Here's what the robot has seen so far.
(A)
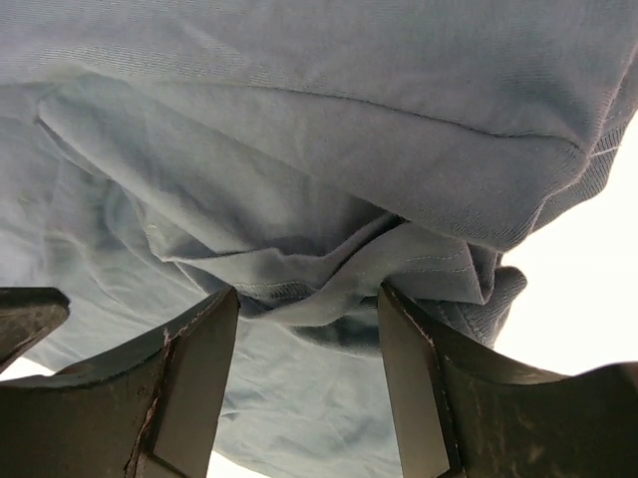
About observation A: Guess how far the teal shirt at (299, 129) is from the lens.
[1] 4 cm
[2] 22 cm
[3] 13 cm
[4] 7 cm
[3] 13 cm
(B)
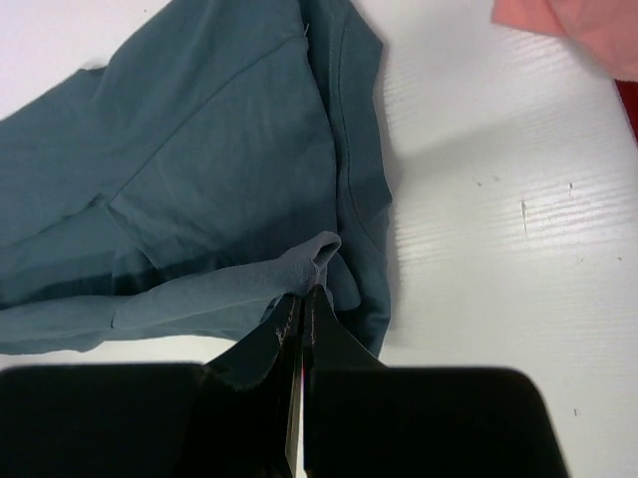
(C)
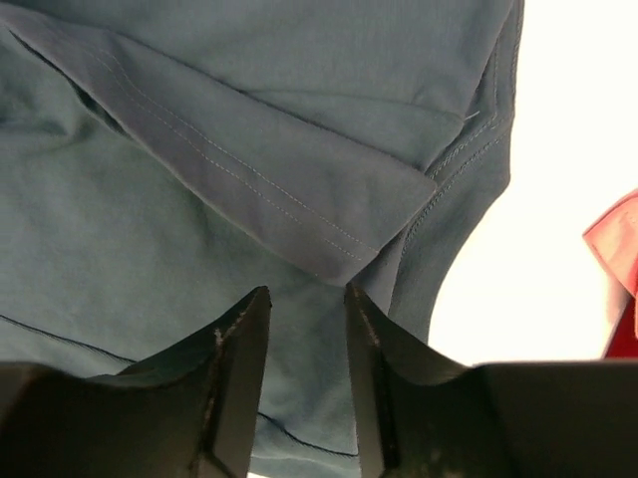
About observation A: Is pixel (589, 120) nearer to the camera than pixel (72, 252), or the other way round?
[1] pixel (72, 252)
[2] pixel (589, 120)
[2] pixel (589, 120)
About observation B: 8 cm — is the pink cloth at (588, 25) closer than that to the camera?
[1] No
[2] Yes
[1] No
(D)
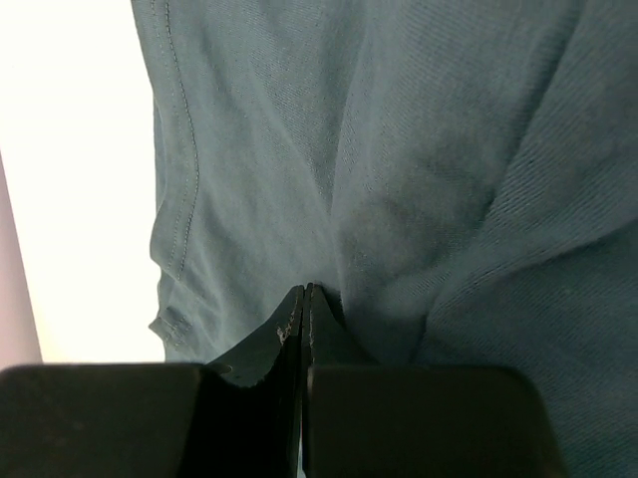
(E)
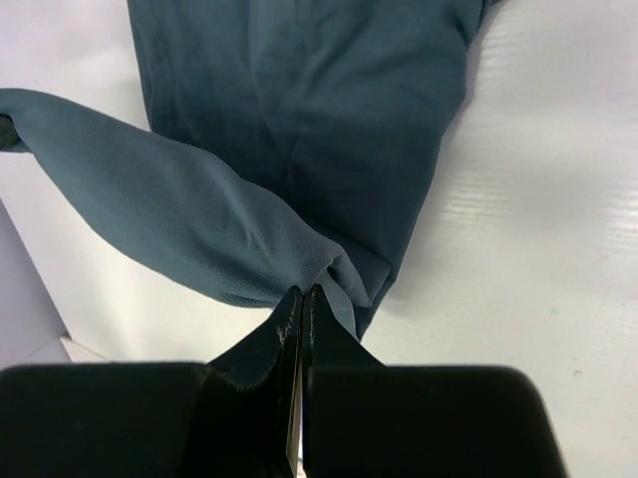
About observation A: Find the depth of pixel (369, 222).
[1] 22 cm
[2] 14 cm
[2] 14 cm
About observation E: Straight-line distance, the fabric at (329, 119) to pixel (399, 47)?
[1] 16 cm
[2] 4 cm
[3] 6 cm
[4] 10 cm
[3] 6 cm
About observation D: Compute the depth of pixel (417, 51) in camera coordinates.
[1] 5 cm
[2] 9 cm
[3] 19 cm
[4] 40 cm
[2] 9 cm
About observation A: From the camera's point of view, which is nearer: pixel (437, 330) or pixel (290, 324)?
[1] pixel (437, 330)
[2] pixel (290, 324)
[1] pixel (437, 330)
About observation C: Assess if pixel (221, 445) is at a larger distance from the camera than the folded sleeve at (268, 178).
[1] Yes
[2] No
[2] No
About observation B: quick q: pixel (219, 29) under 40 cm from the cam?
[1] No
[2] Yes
[2] Yes
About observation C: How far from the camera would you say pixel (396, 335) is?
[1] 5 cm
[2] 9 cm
[2] 9 cm
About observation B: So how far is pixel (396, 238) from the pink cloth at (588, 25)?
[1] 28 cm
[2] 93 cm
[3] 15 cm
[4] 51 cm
[3] 15 cm
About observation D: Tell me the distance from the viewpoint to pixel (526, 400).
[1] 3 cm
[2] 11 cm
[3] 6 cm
[1] 3 cm
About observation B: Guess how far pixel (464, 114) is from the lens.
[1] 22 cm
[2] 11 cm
[1] 22 cm
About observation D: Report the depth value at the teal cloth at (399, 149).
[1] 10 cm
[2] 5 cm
[1] 10 cm
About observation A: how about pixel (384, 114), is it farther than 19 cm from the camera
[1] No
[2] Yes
[1] No
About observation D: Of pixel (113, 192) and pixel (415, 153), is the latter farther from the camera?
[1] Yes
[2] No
[2] No
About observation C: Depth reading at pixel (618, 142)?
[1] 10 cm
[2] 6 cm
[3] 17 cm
[3] 17 cm
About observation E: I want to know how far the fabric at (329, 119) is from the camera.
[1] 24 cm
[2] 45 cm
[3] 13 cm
[1] 24 cm
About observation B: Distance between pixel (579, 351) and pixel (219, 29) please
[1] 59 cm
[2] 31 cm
[2] 31 cm
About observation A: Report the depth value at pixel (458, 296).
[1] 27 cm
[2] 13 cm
[2] 13 cm
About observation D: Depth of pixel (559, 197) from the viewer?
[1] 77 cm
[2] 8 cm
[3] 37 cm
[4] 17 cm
[2] 8 cm
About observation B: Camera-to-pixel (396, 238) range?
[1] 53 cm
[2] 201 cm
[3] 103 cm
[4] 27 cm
[4] 27 cm
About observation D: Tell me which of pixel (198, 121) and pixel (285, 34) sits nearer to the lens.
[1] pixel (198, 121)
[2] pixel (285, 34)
[2] pixel (285, 34)
